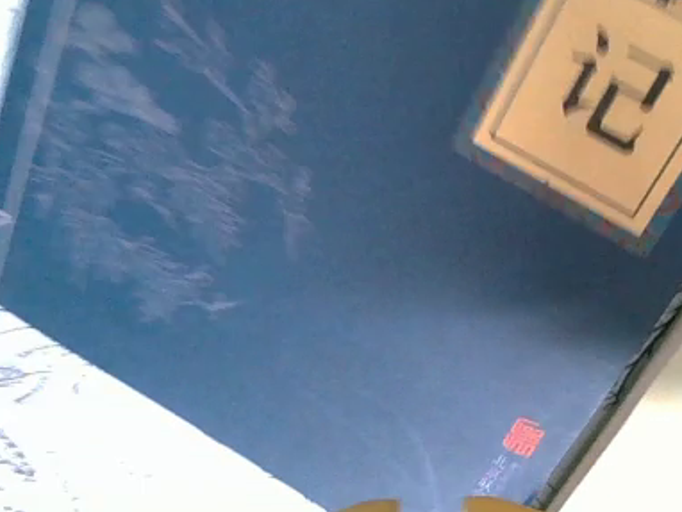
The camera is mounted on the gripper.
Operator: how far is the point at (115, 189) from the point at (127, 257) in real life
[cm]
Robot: It comes to 1.3 centimetres.
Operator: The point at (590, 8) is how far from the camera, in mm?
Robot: Around 98 millimetres.
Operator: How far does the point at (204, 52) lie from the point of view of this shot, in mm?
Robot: I'd say 124 millimetres.
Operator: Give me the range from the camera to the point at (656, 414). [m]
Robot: It's roughly 0.104 metres from the lens.
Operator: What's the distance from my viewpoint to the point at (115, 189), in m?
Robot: 0.139 metres, roughly.
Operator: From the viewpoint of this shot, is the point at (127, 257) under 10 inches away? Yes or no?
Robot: yes
